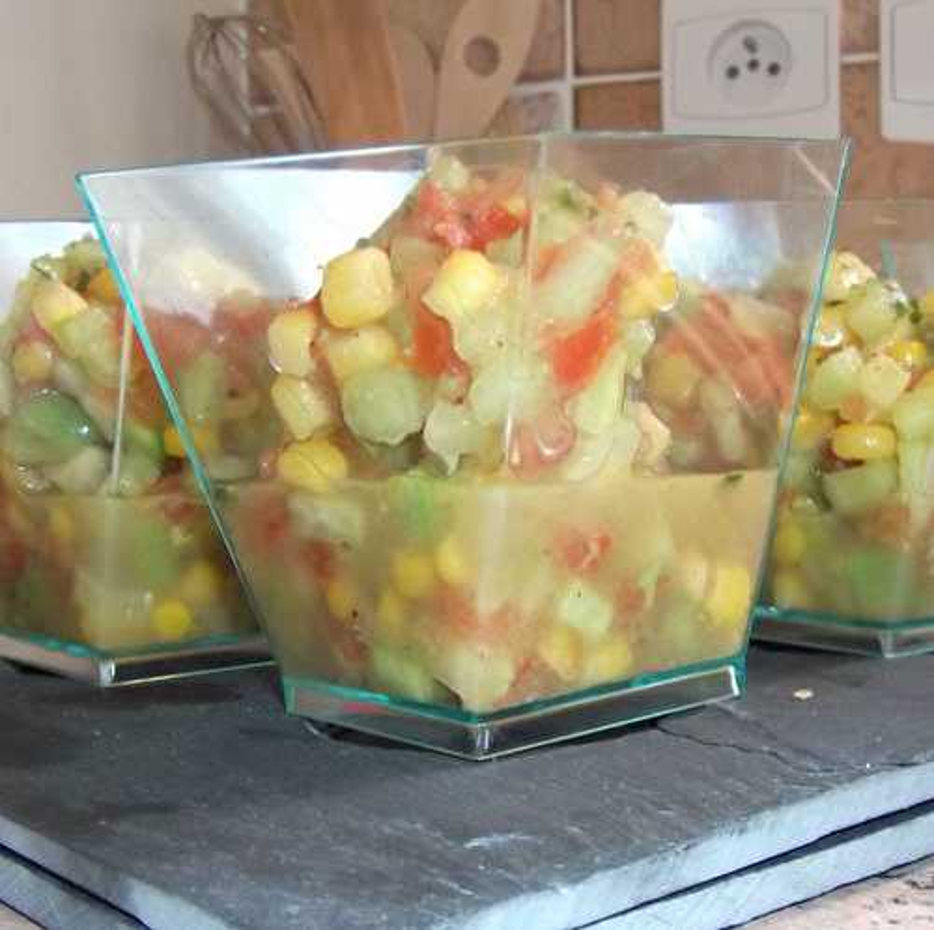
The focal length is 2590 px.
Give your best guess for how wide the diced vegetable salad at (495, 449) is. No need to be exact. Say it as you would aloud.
sixty-one millimetres
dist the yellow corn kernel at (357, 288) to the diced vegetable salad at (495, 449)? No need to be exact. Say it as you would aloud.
twenty-three millimetres
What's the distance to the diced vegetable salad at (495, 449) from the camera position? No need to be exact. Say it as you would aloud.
two hundred sixty-eight millimetres
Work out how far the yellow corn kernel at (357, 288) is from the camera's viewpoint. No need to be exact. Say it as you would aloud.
two hundred seventy-three millimetres
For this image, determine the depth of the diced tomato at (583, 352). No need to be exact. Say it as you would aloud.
two hundred seventy-two millimetres
